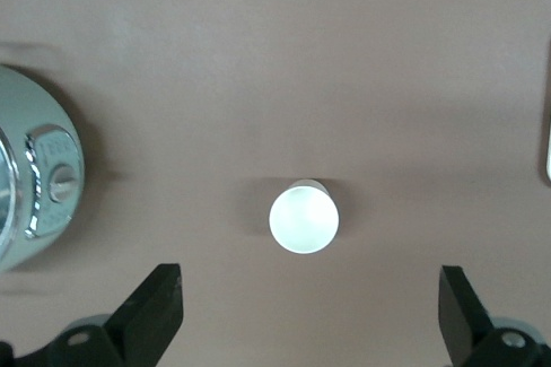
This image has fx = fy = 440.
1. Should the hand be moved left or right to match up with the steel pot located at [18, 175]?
Hmm, left.
